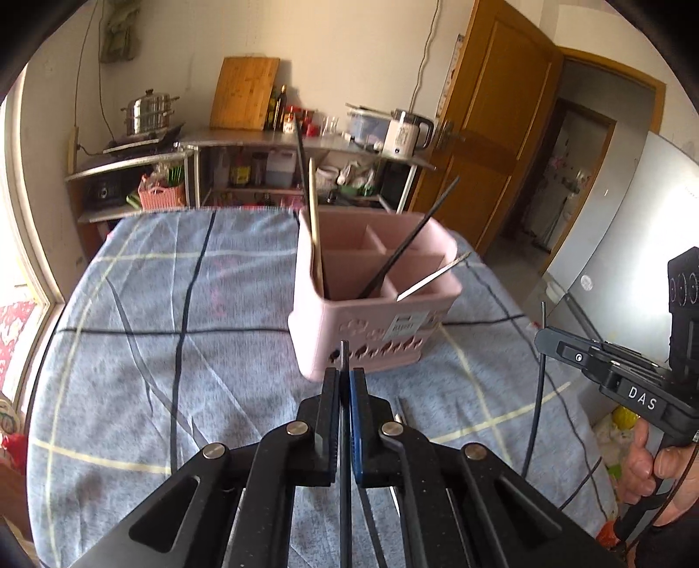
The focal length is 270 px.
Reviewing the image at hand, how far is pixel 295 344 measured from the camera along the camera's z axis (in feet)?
0.957

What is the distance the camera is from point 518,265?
7.818ft

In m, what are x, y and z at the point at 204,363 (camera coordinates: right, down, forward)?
(-0.147, 0.059, 0.246)

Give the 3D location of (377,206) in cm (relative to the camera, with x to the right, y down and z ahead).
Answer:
(19.1, -61.1, 156.2)

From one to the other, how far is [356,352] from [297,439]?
0.193 metres

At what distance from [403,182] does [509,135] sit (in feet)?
2.628

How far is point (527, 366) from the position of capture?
338 millimetres

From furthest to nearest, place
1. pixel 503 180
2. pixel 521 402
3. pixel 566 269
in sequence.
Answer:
pixel 566 269, pixel 503 180, pixel 521 402

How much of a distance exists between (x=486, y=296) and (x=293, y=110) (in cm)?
135.7

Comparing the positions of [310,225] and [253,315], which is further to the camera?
[253,315]

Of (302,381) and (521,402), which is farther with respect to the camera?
(521,402)

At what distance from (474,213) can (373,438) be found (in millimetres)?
1823

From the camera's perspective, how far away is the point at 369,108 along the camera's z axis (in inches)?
49.68

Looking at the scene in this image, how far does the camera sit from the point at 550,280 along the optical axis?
88.33 inches

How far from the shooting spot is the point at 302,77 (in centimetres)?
105.3

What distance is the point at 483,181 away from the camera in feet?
4.545

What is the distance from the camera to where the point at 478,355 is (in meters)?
0.334
